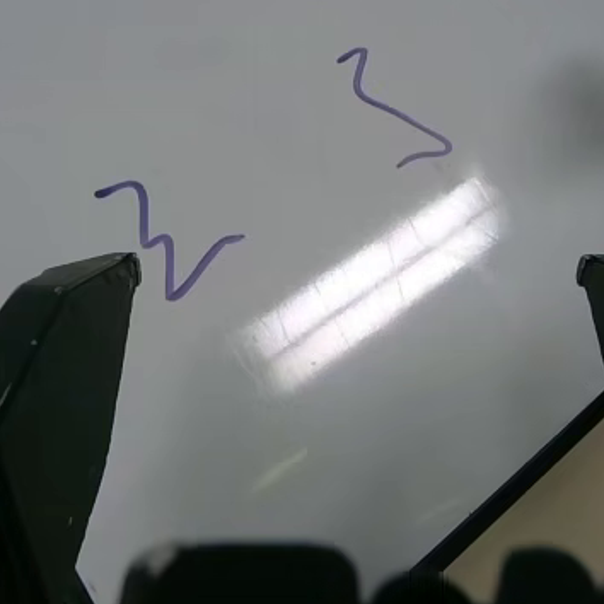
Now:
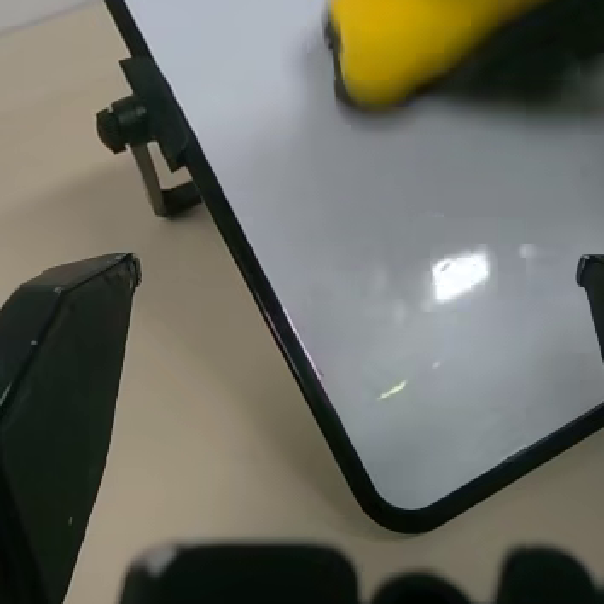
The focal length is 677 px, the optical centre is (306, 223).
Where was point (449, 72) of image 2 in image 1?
moved
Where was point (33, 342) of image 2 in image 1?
on the gripper
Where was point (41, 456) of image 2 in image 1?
on the gripper
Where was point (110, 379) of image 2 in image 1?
on the gripper
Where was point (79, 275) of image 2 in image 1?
on the gripper
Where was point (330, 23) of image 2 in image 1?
moved
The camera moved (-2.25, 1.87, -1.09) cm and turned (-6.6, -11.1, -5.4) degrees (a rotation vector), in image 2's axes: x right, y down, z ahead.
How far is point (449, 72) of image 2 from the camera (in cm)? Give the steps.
Match in image 1: it moved, so can't triangulate
Estimated depth ~ 17.4 cm
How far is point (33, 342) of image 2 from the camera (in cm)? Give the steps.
Match in image 1: it moves with the camera, so can't triangulate
Estimated depth ~ 6.7 cm
